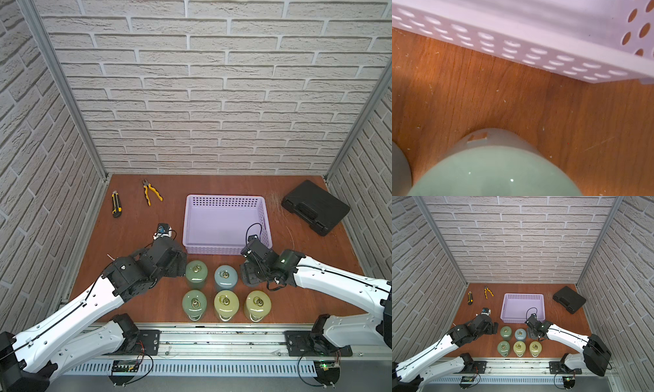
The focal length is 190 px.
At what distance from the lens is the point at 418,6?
70 millimetres

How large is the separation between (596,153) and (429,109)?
0.139 m

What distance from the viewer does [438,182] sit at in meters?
0.061

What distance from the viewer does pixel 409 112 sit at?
0.142 metres

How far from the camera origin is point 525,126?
15.6 centimetres

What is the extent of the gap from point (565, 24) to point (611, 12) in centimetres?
3.6

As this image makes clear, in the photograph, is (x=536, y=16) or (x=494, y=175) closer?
(x=494, y=175)

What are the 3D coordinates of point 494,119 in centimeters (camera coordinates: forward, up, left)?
(15.3, -1.6, 2.4)

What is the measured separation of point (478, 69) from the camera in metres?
0.151

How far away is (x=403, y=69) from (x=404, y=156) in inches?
2.53

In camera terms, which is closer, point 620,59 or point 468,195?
point 468,195

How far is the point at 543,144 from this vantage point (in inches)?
6.22

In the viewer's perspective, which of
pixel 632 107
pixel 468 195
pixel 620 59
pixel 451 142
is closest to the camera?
pixel 468 195

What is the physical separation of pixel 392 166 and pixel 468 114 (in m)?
0.064

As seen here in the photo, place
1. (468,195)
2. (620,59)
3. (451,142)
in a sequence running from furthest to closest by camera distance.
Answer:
(451,142) > (620,59) > (468,195)

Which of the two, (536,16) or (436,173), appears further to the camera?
(536,16)

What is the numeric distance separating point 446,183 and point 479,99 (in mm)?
94

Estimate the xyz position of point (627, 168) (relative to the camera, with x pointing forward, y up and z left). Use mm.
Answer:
(168, -54, -83)

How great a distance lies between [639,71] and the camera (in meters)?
0.083

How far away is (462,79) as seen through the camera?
0.489ft

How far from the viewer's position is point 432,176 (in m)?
0.062

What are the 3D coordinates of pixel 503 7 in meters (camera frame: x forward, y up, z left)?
(0.154, 0.064, 0.017)

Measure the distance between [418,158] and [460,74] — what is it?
7.2 cm
